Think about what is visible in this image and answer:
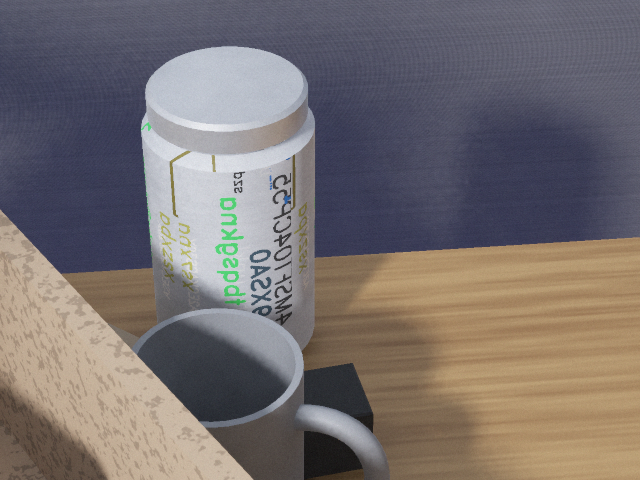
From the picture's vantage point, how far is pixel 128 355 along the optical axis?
48.7cm

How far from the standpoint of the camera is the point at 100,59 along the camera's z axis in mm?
1053

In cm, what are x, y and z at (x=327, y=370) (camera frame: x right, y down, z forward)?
(0.3, 5.7, 61.0)

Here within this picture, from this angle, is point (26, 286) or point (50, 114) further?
point (50, 114)

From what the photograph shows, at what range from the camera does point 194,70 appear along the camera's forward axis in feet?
1.99

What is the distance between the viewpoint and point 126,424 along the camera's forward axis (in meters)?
0.49

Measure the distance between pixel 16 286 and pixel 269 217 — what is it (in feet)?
0.38

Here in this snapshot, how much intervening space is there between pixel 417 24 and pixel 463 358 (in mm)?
454

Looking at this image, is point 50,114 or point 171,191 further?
point 50,114

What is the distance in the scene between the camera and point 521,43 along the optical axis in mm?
1085

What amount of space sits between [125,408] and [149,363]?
7.0cm

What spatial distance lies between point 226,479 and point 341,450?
163 mm

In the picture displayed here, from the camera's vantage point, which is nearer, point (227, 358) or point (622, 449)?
point (227, 358)

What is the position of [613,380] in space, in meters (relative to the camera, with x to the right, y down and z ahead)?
(0.137, 0.066, 0.656)

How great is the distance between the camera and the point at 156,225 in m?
0.62

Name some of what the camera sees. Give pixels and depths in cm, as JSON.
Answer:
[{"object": "jar", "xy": [232, 186], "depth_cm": 58.4}]

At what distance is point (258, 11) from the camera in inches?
41.09

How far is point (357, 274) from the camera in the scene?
0.72 meters
